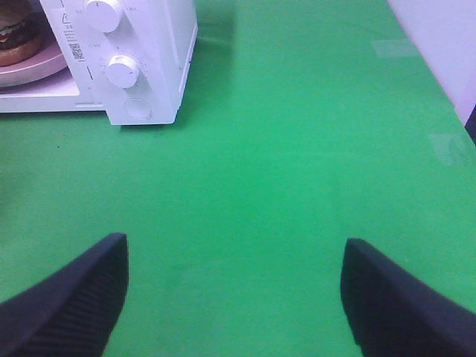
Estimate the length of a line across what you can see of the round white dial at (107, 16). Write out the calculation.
Physical span ≈ 3.7 cm
Opposite edges: (86, 16), (122, 16)
Apparent span = 122 - 86 = 36 px
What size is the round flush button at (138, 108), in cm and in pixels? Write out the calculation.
Physical span ≈ 3.4 cm
Opposite edges: (125, 108), (150, 108)
Apparent span = 150 - 125 = 25 px
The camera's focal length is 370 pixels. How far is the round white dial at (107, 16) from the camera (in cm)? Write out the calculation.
Distance from the camera = focal length · physical span / apparent span = 370 · 3.7 / 36 = 38.0 cm
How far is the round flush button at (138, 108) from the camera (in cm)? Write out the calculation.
Distance from the camera = focal length · physical span / apparent span = 370 · 3.4 / 25 = 50.3 cm
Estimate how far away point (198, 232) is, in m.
0.425
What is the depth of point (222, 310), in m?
0.364
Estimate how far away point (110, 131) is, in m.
0.552
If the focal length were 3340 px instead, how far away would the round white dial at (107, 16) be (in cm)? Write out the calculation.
Distance from the camera = focal length · physical span / apparent span = 3340 · 3.7 / 36 = 343.3 cm
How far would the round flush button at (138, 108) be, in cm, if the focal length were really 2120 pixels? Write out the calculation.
Distance from the camera = focal length · physical span / apparent span = 2120 · 3.4 / 25 = 288.3 cm
